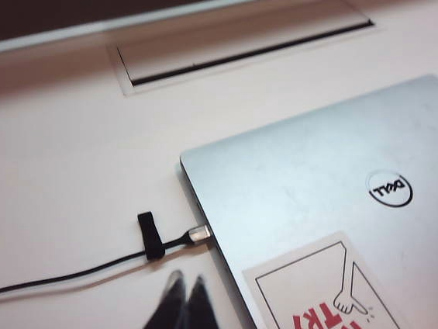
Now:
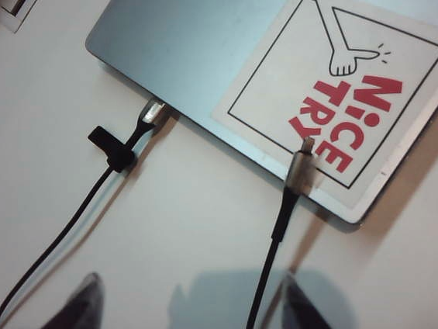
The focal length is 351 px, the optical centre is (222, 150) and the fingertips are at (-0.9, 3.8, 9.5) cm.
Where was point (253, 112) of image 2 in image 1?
[273, 291]
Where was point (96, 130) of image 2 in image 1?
[146, 214]
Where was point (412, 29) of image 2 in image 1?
[392, 311]
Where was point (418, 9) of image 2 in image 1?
[401, 301]
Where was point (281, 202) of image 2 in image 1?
out of view
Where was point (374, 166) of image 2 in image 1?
out of view
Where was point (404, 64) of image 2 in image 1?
out of view
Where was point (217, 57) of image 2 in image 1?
[266, 235]
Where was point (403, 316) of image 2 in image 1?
out of view
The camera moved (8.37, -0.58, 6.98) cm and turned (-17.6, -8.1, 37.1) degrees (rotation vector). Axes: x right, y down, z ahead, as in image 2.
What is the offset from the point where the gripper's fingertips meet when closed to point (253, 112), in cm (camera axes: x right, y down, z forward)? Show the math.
Match in image 1: (273, 291)
Lens distortion: small
With the camera's turn undone = (273, 291) rotated by (17.6, 8.1, -37.1) degrees = (359, 114)
Disparity in x = 359 - 253 = 106 px
Pixels from centre = 359 - 222 = 137 px
Depth = (focal length * move right - pixels from centre * move ahead) / disparity = (351 * 8.37 - 137 * 6.98) / 106 = (2937.87 - 956.26) / 106 = 1981.61 / 106 = 18.7 cm
Right of the camera = (x - centre x) * depth / focal length = (253 - 222) * 18.7 / 351 = 1.7 cm
Down from the camera = (y - centre y) * depth / focal length = (112 - 150) * 18.7 / 351 = -2.0 cm
From the fingertips = (right, down, depth) - fingertips = (1.7, -2.0, 18.7) - (-0.9, 3.8, 9.5) = (2.6, -5.8, 9.2) cm
Between the fingers? no
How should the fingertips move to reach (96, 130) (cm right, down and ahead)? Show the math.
Match in image 1: (146, 214)
Lens distortion: small
With the camera's turn undone = (146, 214) rotated by (17.6, 8.1, -37.1) degrees = (213, 129)
Disparity in x = 213 - 96 = 117 px
Pixels from centre = 213 - 222 = -9 px
Depth = (focal length * move right - pixels from centre * move ahead) / disparity = (351 * 8.37 - (-9) * 6.98) / 117 = (2937.87 - (-62.82)) / 117 = 3000.69 / 117 = 25.6 cm
Right of the camera = (x - centre x) * depth / focal length = (96 - 222) * 25.6 / 351 = -9.2 cm
Down from the camera = (y - centre y) * depth / focal length = (130 - 150) * 25.6 / 351 = -1.5 cm
From the fingertips = (right, down, depth) - fingertips = (-9.2, -1.5, 25.6) - (-0.9, 3.8, 9.5) = (-8.3, -5.3, 16.1) cm
Between the fingers? no
